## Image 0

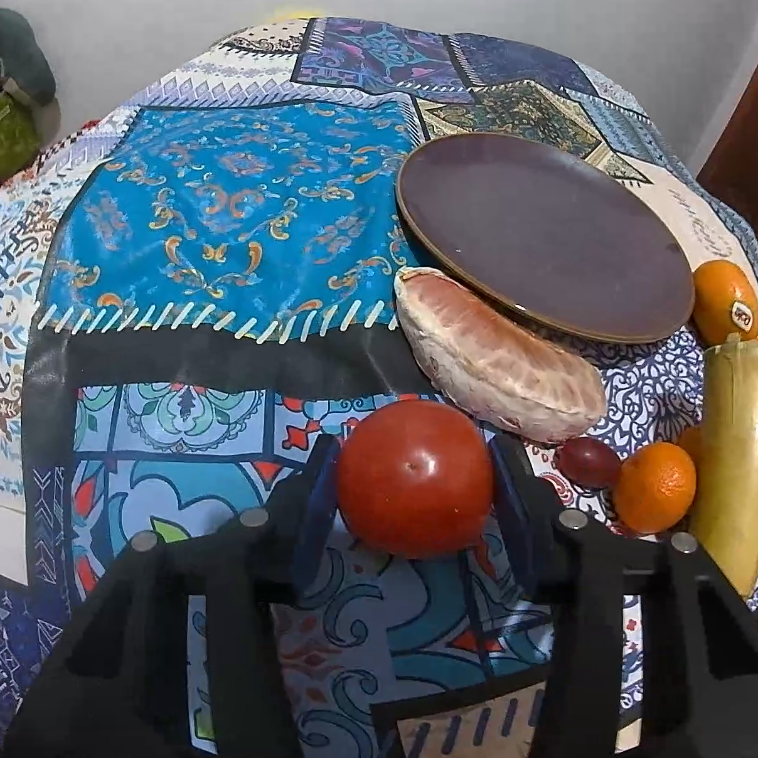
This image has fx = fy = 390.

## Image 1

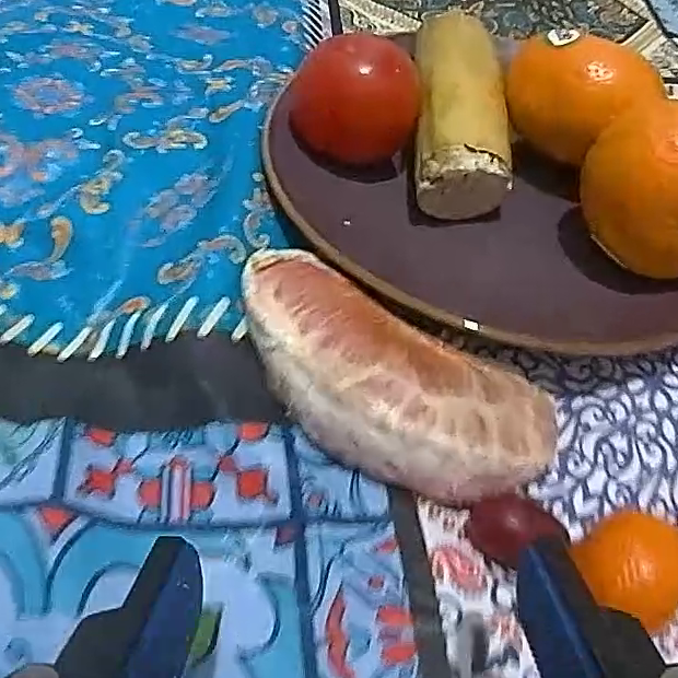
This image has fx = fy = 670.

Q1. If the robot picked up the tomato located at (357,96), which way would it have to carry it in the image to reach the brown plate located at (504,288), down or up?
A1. down

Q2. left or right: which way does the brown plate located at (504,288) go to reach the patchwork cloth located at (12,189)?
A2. left

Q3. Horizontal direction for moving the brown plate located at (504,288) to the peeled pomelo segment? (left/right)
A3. left

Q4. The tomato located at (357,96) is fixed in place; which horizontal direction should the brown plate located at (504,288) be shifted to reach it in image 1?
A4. left

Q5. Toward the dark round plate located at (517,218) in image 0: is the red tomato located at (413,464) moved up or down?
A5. up

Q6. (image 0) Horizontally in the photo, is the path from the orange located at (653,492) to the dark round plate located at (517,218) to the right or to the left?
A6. left

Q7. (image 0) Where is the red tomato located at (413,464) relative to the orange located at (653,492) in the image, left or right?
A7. left

